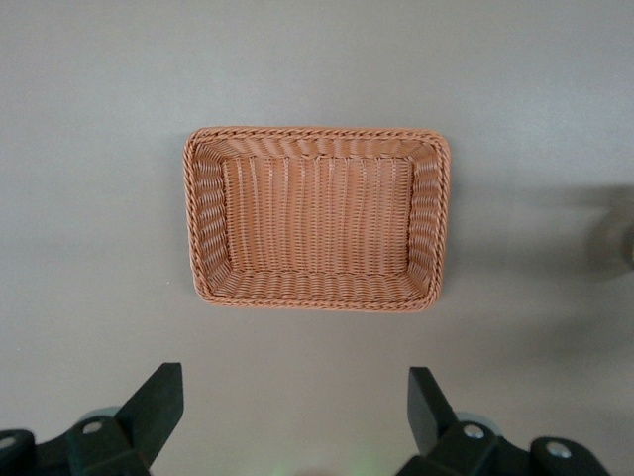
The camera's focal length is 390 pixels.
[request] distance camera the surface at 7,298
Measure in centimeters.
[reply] 63.1
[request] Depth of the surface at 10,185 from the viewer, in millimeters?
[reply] 585
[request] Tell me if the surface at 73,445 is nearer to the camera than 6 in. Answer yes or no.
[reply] Yes
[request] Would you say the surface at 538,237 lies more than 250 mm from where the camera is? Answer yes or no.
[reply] Yes
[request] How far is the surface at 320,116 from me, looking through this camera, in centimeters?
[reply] 54.1
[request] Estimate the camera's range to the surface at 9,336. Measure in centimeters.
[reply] 64.7
